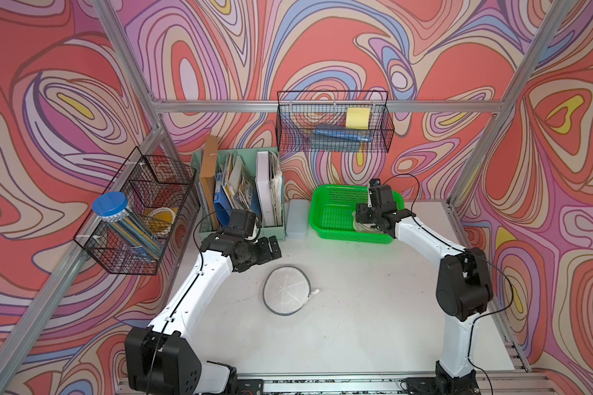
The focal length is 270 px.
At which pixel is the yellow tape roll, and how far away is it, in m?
(160, 220), 0.713 m
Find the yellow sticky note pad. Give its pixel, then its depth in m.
(357, 118), 0.905 m
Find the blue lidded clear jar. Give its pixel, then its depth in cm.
(113, 208), 57.8 cm
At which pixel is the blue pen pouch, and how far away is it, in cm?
(334, 132), 89.2 cm
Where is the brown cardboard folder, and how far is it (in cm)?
(209, 169), 85.8 cm
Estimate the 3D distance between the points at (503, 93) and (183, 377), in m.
1.178
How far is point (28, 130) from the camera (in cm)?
52.7
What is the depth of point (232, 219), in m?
0.636
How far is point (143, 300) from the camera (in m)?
0.895
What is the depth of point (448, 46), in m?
0.803
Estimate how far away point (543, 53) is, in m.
0.776
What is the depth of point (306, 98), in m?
0.921
